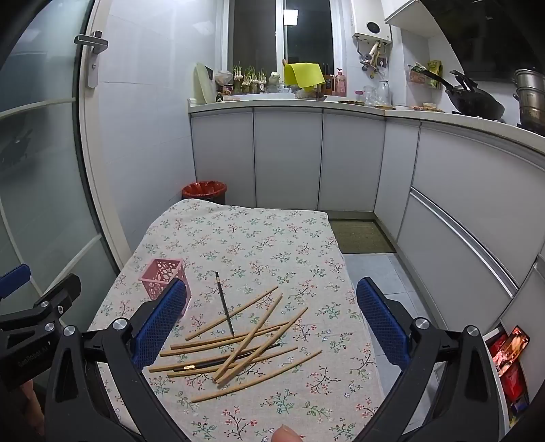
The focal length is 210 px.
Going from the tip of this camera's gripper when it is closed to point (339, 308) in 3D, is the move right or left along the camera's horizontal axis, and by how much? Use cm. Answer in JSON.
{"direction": "right", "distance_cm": 13.8}

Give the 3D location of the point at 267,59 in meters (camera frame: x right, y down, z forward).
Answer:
(-0.044, -1.415, 1.423)

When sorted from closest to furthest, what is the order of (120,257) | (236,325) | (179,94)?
(236,325), (120,257), (179,94)

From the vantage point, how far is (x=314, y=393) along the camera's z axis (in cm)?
23.8

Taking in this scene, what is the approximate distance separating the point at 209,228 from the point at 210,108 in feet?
2.629

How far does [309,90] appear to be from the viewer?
4.379 feet

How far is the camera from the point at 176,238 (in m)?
0.628

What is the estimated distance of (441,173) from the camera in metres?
0.591

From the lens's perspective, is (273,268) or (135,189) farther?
(135,189)

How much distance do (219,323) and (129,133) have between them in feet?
2.462

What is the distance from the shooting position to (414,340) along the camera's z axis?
0.059 metres

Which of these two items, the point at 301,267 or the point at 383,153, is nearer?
the point at 301,267

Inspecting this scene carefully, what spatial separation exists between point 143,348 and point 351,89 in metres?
1.895

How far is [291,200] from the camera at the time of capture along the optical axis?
132.6cm

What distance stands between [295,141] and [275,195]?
1.181 feet

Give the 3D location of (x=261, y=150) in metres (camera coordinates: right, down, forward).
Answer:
(-0.068, -0.424, 1.184)

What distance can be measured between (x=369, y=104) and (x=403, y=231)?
91.9cm

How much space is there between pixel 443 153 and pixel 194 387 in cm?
98.9

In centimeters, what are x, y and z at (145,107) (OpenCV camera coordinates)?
(-54.4, -49.1, 68.2)

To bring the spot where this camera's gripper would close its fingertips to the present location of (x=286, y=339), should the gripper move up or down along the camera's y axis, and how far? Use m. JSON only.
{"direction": "down", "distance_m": 0.177}

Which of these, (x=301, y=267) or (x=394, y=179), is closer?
(x=301, y=267)

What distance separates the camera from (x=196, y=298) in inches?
16.79

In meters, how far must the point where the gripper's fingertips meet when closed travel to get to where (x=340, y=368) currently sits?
0.276

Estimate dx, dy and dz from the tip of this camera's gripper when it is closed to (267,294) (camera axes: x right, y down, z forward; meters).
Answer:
(-0.013, 0.124, 0.315)

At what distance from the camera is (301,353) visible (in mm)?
311

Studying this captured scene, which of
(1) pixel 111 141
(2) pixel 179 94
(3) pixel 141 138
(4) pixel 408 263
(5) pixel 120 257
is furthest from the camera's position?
(2) pixel 179 94

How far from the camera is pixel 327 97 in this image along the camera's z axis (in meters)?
1.411
